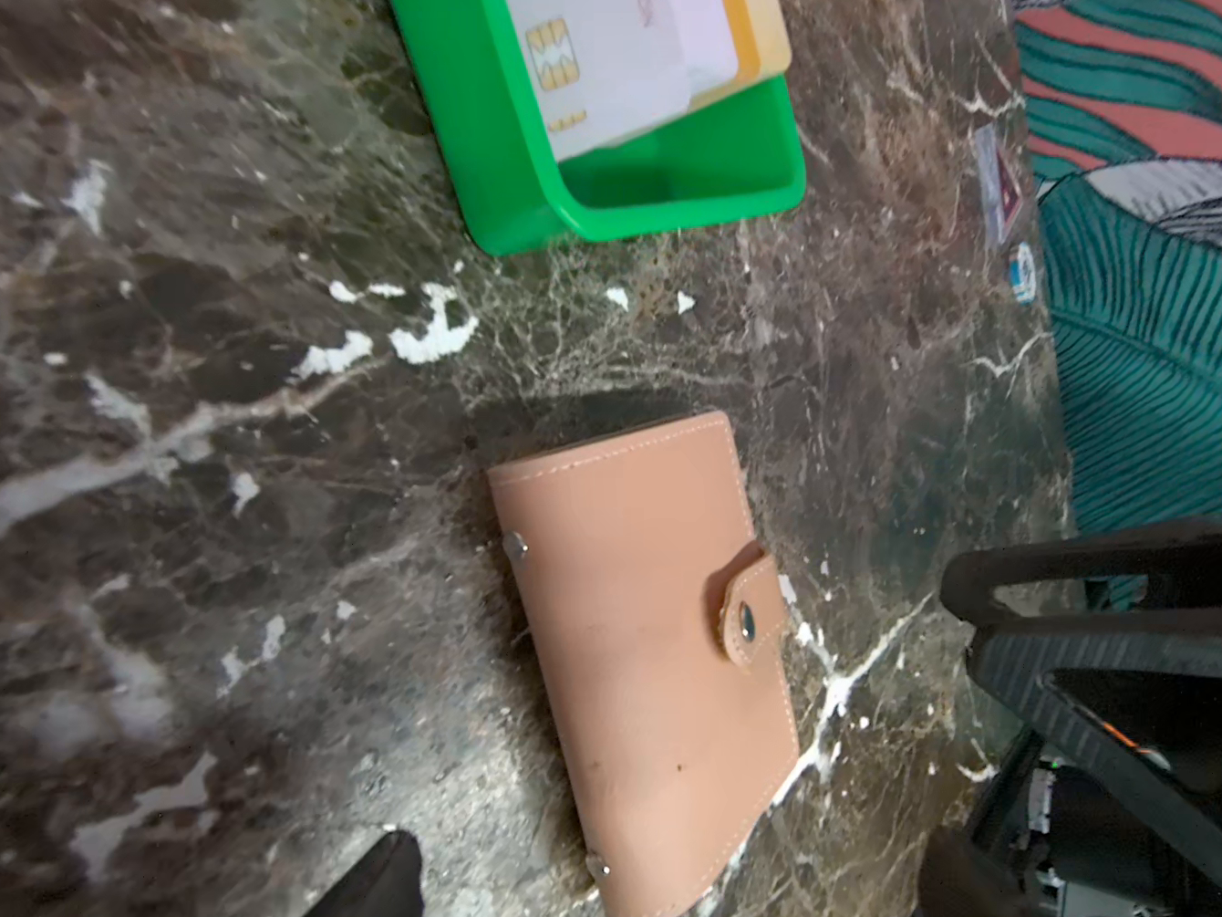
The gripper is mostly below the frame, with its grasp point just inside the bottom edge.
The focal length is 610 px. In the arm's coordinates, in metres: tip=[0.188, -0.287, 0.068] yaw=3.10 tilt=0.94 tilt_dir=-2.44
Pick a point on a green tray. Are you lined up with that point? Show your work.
Green tray: pixel (714, 170)
Spot straight below the gripper: (467, 783)
Offset right in the picture ≈ 0.061 m
Offset up in the picture ≈ 0.153 m
Picture right, in the arm's axes = (cos(yaw), sin(yaw)) = (cos(3.10), sin(3.10)) = (-0.999, 0.042)
Picture up, in the arm's axes = (-sin(yaw), cos(yaw)) = (-0.042, -0.999)
Move = offset right · picture right + offset up · picture up = 0.061 · (-0.999, 0.042) + 0.153 · (-0.042, -0.999) = (-0.067, -0.150) m
New position = tip + move = (0.188, -0.287) + (-0.067, -0.150) = (0.121, -0.437) m
Distance to move = √((-0.067)² + (-0.150)²) = 0.164 m
Lined up (within 0.02 m)? 0.164 ≥ 0.02, so no
